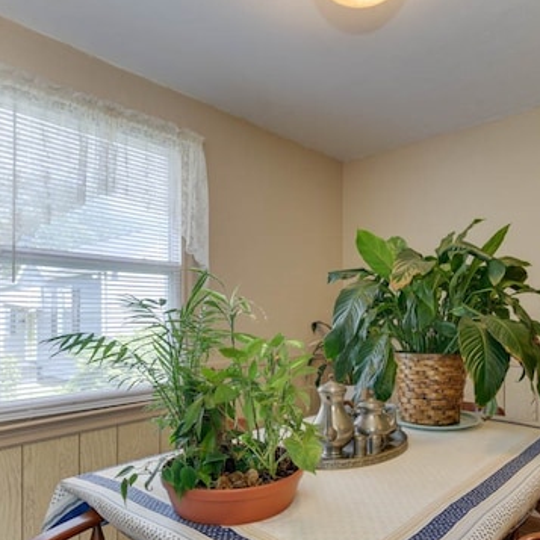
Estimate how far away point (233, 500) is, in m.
0.900
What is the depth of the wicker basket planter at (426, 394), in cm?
158.2
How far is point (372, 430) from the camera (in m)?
1.358
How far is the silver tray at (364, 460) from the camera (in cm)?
126.8
